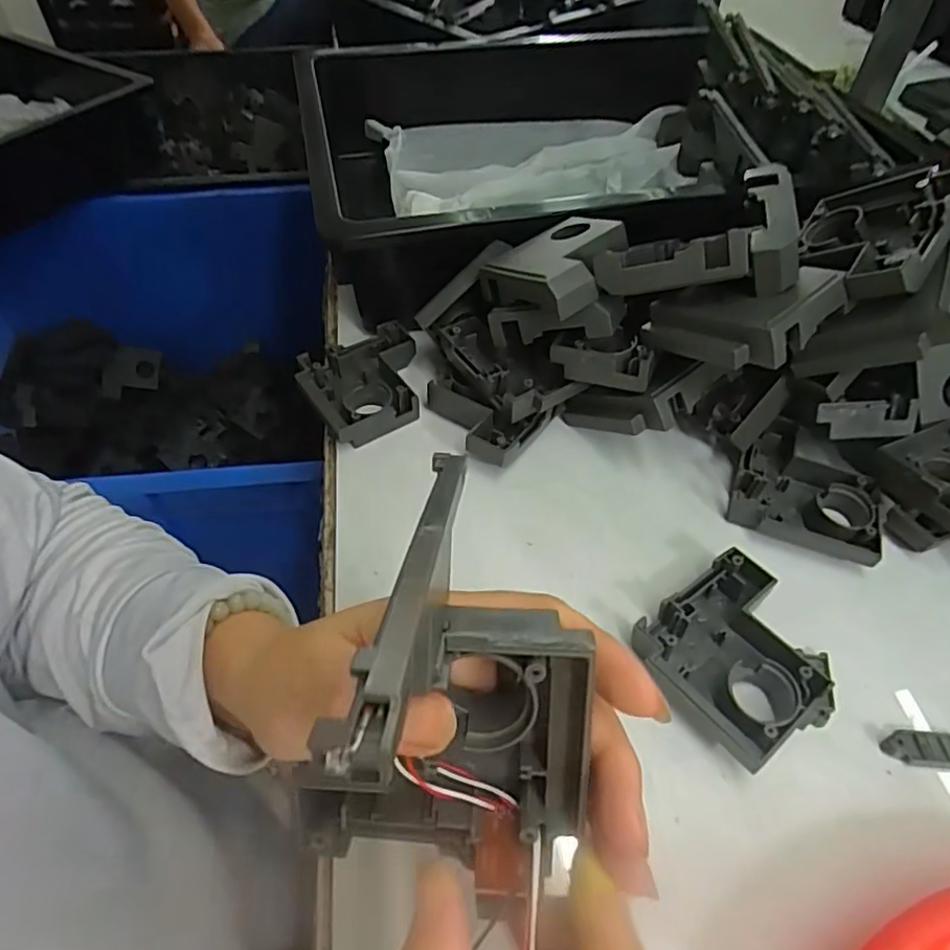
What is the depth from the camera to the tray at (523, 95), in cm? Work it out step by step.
Opposite edges: (299, 112), (694, 87)
Actual size parallel to the image plane ~ 33.4 cm
Size in pixels = sqrt((694 - 299)**2 + (112 - 87)**2) = 396 px
Focal length ~ 630 px
Depth = focal length * actual size / size in pixels = 630 * 33.4 / 396 = 53.1 cm
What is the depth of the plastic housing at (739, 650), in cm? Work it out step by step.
Opposite edges: (712, 561), (826, 723)
Actual size parallel to the image plane ~ 9.4 cm
Size in pixels = sqrt((826 - 712)**2 + (723 - 561)**2) = 198 px
Depth = focal length * actual size / size in pixels = 630 * 9.4 / 198 = 29.9 cm
